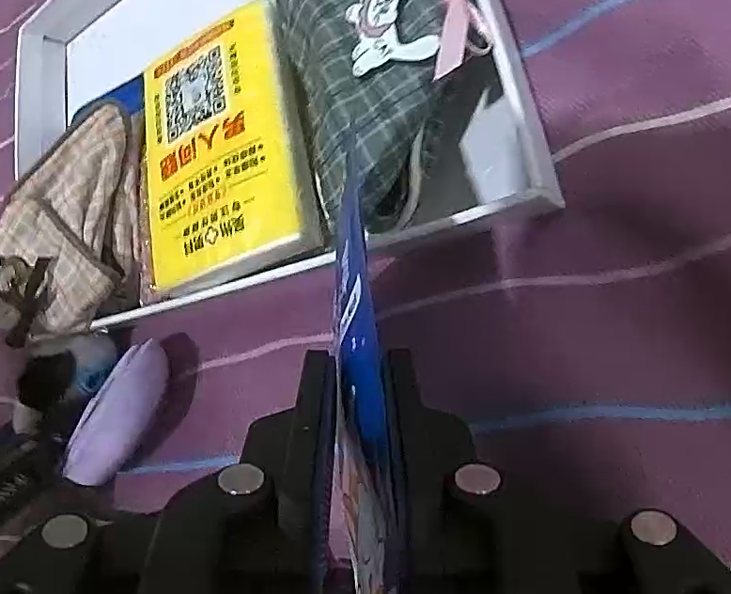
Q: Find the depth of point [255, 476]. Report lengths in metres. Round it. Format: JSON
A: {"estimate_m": 0.08}
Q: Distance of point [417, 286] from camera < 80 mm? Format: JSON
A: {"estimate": false}
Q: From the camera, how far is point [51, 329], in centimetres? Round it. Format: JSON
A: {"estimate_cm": 23}
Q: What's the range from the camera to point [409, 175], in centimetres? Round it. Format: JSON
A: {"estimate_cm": 16}
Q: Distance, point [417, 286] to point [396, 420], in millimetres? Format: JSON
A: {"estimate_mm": 89}
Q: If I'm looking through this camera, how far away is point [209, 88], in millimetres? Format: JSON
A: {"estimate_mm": 193}
